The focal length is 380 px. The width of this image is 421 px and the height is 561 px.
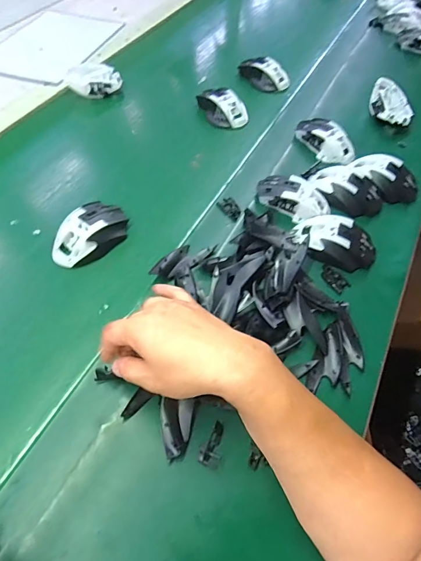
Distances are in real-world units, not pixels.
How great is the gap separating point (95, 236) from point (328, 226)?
1.060 feet

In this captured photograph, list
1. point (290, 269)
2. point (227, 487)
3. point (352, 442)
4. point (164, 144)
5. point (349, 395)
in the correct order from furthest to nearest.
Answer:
point (164, 144) > point (290, 269) > point (349, 395) > point (227, 487) > point (352, 442)

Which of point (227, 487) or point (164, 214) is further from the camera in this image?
point (164, 214)

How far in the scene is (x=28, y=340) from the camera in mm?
467

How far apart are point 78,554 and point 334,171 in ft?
1.956

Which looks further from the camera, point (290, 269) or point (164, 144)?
point (164, 144)

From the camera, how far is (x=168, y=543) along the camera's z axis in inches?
14.03

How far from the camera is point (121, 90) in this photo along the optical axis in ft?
2.509

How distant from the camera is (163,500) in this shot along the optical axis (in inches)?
14.73

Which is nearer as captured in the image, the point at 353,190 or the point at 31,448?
the point at 31,448

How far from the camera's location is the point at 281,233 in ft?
1.791

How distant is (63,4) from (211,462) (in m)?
1.065

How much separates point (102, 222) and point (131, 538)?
37.2 centimetres

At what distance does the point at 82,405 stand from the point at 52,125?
52.3cm

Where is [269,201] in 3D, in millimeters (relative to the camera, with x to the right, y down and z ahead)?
(90, -120, 587)

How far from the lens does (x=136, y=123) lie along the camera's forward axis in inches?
27.97

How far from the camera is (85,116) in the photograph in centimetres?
72.4

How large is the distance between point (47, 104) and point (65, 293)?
42.9 centimetres

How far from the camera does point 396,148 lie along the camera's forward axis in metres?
0.719

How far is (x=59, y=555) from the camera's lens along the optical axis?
13.59 inches

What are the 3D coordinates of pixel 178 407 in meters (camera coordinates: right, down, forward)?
(-0.034, 0.136, 0.413)

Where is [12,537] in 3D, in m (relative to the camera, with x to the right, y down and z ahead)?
(-0.178, 0.231, 0.345)

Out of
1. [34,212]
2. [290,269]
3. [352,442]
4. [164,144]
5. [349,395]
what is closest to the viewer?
[352,442]
